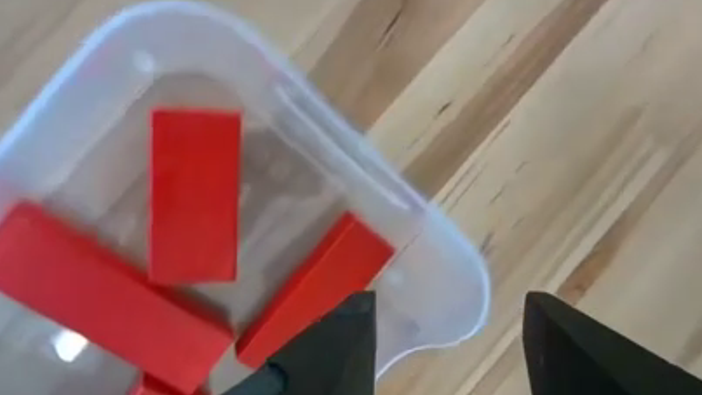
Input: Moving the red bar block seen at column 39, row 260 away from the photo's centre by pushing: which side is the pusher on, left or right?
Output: right
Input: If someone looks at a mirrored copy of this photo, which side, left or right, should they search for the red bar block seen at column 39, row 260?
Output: right
